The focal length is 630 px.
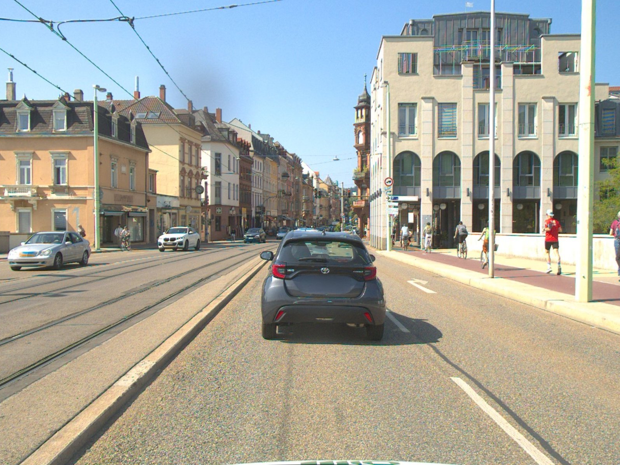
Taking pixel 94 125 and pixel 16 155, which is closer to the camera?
pixel 94 125

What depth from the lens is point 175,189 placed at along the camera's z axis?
66594 mm

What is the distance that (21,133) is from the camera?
156ft

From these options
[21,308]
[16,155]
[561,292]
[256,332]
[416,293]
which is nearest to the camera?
[256,332]

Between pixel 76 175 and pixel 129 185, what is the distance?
6829 mm

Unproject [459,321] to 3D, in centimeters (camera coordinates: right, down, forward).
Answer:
(256, 146, 1070)

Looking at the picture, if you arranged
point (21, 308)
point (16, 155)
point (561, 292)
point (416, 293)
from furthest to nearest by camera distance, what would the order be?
point (16, 155) → point (416, 293) → point (561, 292) → point (21, 308)

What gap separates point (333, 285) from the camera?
8.40m

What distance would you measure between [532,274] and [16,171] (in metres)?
41.2

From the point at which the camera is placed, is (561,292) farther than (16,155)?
No

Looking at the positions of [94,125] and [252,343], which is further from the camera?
[94,125]

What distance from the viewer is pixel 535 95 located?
146 ft

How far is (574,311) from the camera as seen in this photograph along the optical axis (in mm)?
11367

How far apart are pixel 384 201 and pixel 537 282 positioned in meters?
28.9

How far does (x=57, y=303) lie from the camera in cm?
1239

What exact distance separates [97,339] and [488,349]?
17.3 ft

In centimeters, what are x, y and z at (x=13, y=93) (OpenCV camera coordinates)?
(-2576, -1151, 5457)

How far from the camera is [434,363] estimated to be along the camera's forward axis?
7.32 metres

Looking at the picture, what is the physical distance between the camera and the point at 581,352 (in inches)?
321

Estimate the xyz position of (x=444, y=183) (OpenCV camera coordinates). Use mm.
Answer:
(9733, -3399, 45137)

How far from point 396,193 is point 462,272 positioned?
2533cm

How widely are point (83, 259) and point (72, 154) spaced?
2373 cm

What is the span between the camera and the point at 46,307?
11.7 meters
